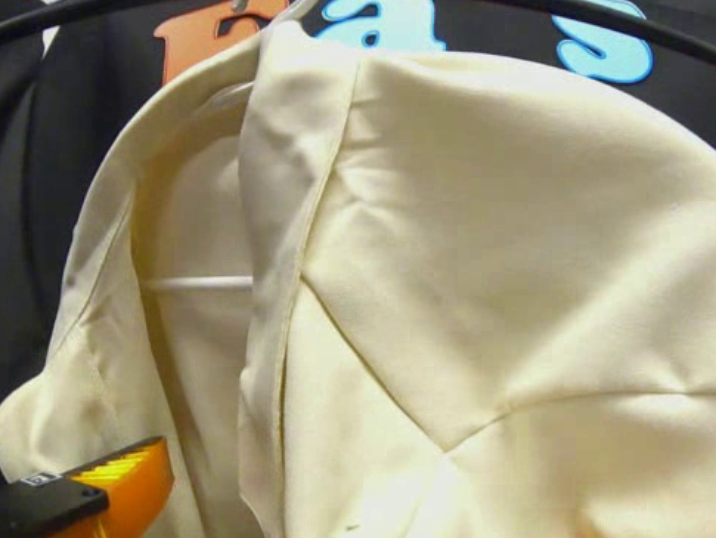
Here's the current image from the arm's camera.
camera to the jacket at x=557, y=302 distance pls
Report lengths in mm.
138mm

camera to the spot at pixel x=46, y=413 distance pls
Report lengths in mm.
180mm

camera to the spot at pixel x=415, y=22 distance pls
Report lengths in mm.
786mm

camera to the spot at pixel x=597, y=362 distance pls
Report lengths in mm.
126mm

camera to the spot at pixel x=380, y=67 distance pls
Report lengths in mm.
159mm

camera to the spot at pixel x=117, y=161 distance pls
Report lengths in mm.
204mm

